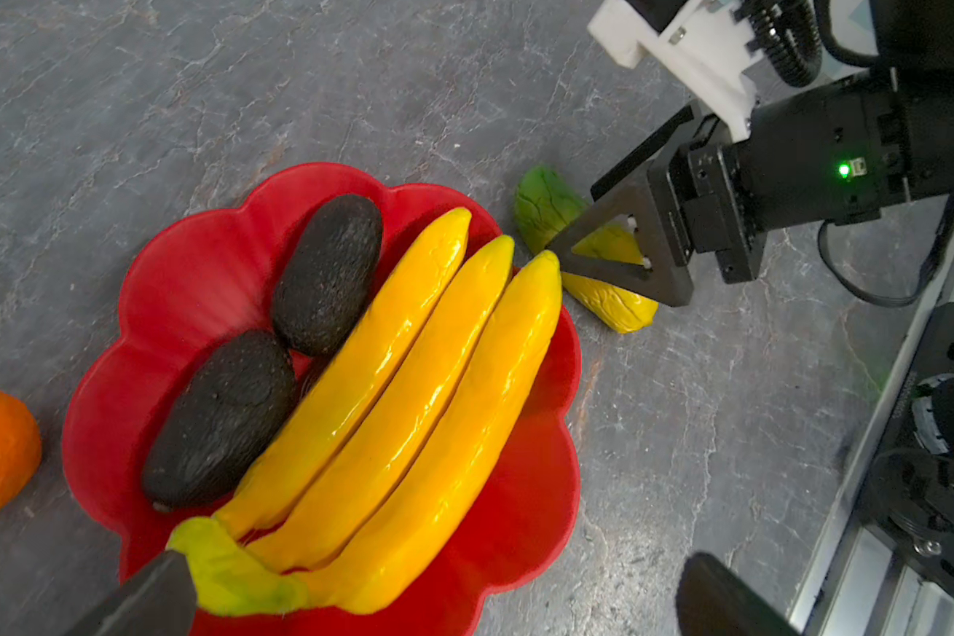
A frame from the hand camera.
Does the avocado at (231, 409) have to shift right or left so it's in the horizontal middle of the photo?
right

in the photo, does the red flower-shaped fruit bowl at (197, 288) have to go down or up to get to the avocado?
down

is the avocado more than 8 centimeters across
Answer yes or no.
No.

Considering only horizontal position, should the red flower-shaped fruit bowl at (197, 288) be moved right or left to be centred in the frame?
right

